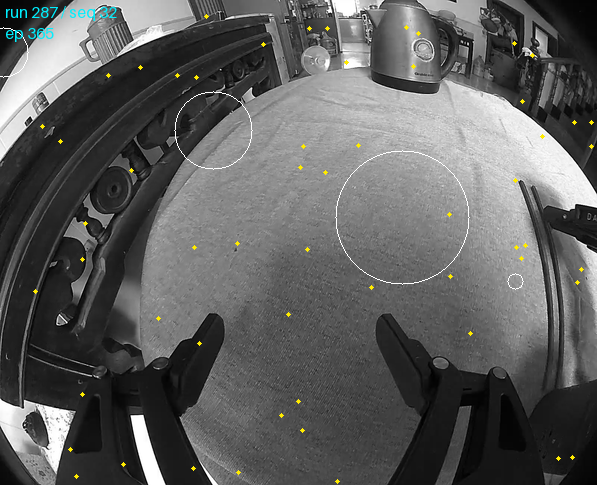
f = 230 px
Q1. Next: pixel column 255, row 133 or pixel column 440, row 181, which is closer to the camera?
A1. Pixel column 440, row 181

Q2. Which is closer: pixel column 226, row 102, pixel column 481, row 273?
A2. Pixel column 481, row 273

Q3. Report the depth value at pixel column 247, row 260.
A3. 185 mm

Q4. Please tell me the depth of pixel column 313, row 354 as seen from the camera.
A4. 140 mm

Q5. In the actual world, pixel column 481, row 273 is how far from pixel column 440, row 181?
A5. 105 mm

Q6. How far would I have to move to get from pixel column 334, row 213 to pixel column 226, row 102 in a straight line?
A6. 391 mm

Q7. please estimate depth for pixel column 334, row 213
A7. 194 mm

